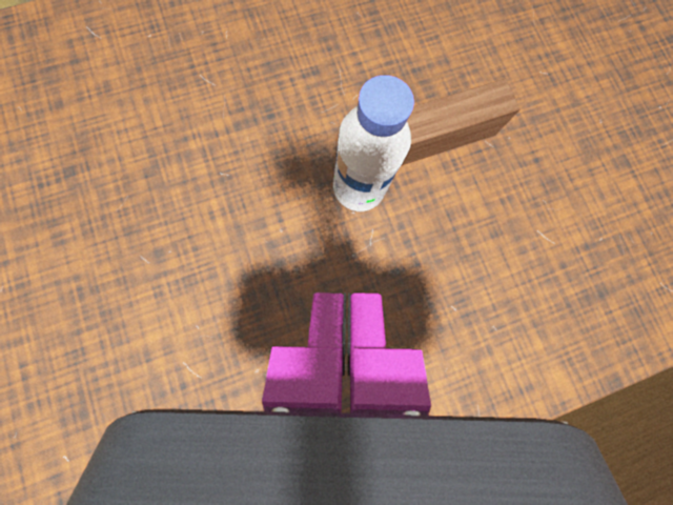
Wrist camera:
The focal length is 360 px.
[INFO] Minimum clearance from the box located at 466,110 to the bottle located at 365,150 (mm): 7 millimeters
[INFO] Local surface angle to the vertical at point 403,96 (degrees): 90°
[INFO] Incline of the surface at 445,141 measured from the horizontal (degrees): 90°
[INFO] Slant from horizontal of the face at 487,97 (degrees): 0°
